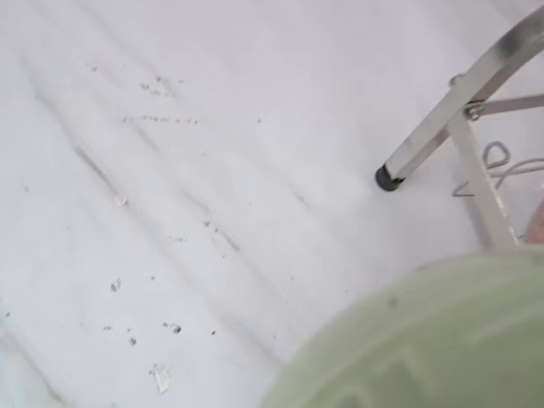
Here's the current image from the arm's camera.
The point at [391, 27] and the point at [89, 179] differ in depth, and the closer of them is the point at [89, 179].
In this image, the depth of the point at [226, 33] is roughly 34.3 centimetres.
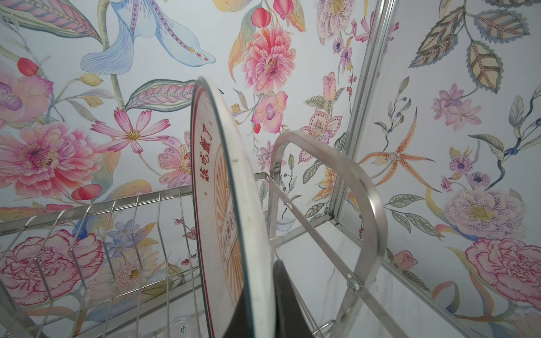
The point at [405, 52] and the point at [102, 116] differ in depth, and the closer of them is the point at [102, 116].
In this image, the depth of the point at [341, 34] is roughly 46.9 centimetres.
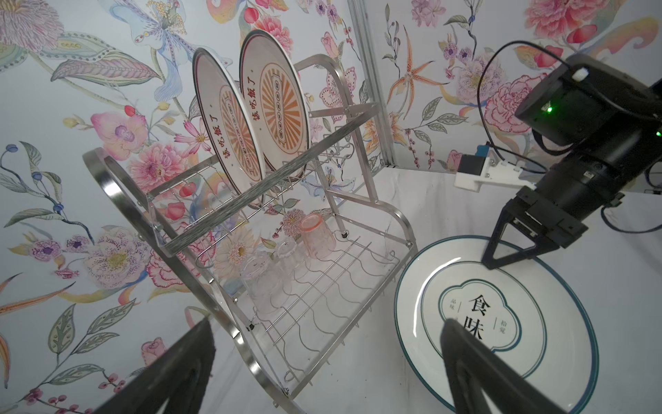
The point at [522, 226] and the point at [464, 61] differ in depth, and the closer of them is the point at [522, 226].
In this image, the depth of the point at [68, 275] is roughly 44.9 centimetres.
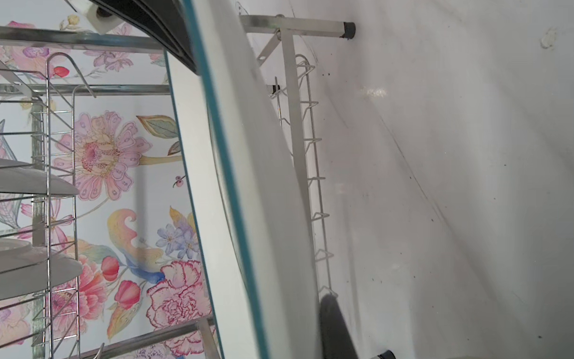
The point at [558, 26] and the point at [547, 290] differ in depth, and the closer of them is the point at [558, 26].
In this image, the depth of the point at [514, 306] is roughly 19.7 centimetres.
